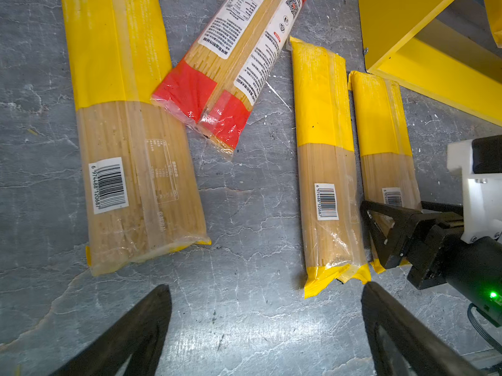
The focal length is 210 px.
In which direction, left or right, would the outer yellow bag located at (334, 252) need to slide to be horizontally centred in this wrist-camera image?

Left

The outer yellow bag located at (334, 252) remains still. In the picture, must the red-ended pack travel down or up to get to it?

Down

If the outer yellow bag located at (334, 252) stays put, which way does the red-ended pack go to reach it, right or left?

Right

